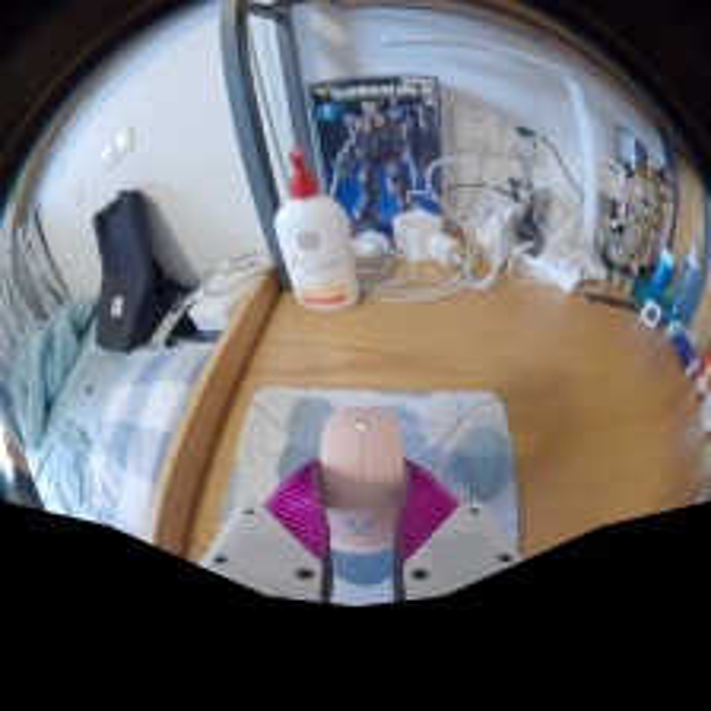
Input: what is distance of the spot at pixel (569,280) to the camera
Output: It's about 32 centimeters away.
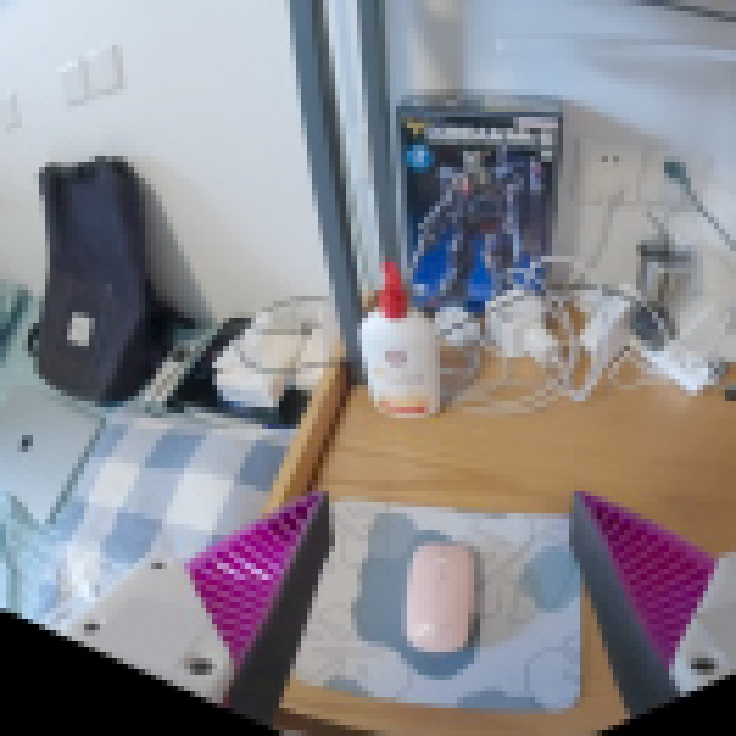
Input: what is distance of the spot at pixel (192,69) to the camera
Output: It's about 63 centimeters away.
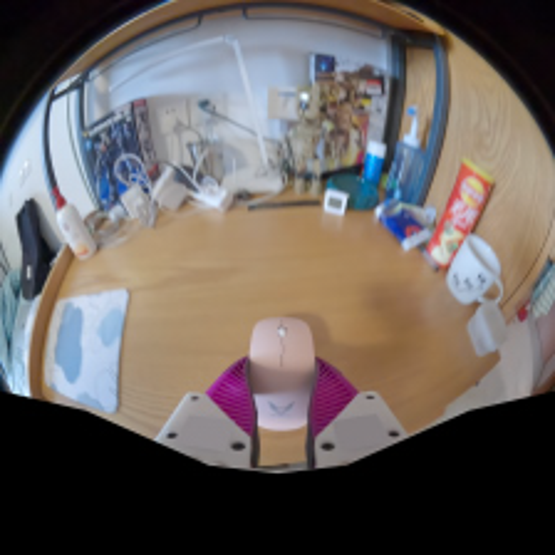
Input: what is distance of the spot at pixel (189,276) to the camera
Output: It's about 33 centimeters away.
